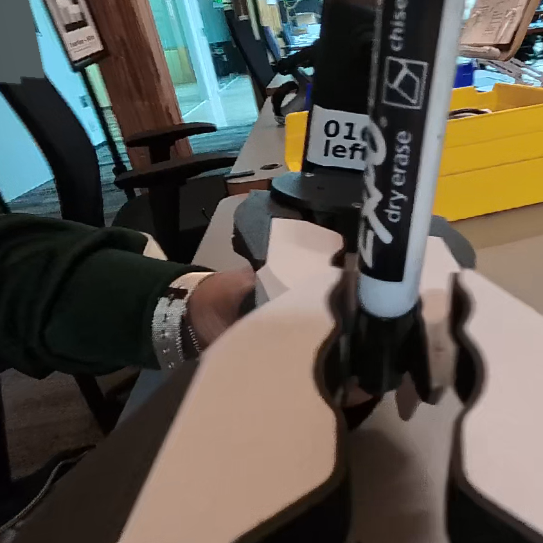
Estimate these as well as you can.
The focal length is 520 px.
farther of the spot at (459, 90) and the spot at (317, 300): The spot at (459, 90).
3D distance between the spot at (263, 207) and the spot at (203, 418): 13.8 cm.
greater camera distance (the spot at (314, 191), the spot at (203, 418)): The spot at (314, 191).
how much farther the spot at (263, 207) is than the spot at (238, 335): 11.0 cm.
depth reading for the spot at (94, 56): 170.7 cm.
